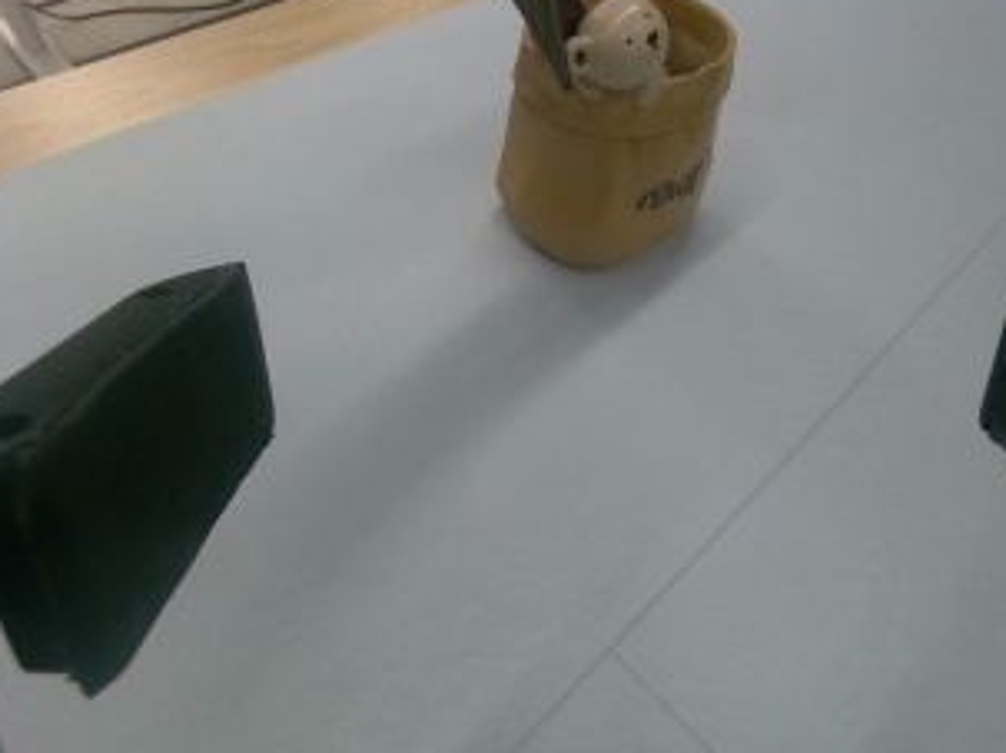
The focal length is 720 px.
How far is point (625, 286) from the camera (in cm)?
27.9
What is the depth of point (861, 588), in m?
0.210
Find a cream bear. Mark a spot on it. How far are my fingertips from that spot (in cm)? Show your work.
Where the fingertips would meet: pixel (613, 324), depth ≈ 10.8 cm
Cream bear: pixel (619, 48), depth ≈ 20.6 cm
Ahead = object depth − fingertip depth = 20.6 − 10.8 = 9.8 cm
Right of the fingertips ≈ 0.6 cm
Down from the fingertips ≈ -8.4 cm
Distance = √(ahead² + right² + down²) = √(9.8² + 0.6² + (-8.4)²) = 12.9 cm
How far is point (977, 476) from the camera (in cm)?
23.8
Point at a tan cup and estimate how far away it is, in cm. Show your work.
Location: (609, 157)
Edges: (514, 102), (711, 148)
Apparent span = √((711 − 514)² + (148 − 102)²) = 202 px
True span ≈ 7.3 cm
Distance = focal length × true span ÷ apparent span = 720 × 7.3 ÷ 202 = 26.0 cm
